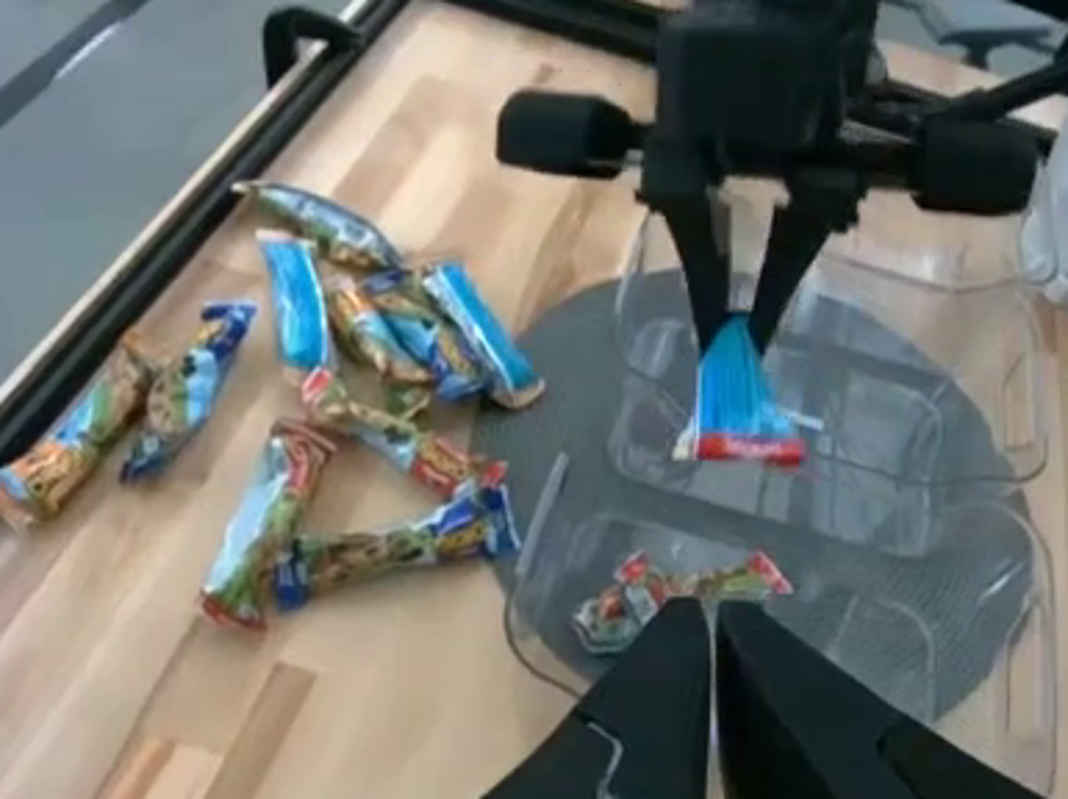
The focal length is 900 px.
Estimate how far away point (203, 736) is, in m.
0.42
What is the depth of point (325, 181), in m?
0.59
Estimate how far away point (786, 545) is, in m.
0.52
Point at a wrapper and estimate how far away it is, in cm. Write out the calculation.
Pixel: (26, 489)
Endpoints: (1, 516), (152, 365)
Span in pixels = √((152 - 1)² + (516 - 365)²) = 214 px
Physical span ≈ 10.5 cm
Distance from the camera = focal length · physical span / span in pixels = 900 · 10.5 / 214 = 44.2 cm
